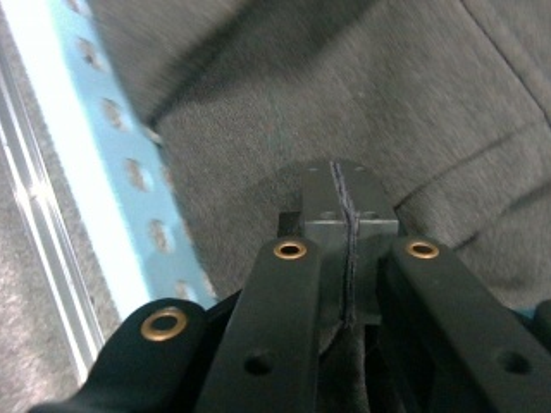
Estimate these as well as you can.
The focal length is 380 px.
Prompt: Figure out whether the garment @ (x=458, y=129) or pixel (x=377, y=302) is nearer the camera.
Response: Pixel (x=377, y=302).

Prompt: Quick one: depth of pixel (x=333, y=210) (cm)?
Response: 9.1cm.

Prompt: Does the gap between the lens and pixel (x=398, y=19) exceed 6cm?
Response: Yes.

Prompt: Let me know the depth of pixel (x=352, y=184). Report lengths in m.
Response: 0.106m.

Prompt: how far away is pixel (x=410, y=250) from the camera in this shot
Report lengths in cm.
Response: 7.7cm.

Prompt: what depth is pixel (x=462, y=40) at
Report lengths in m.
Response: 0.140m.

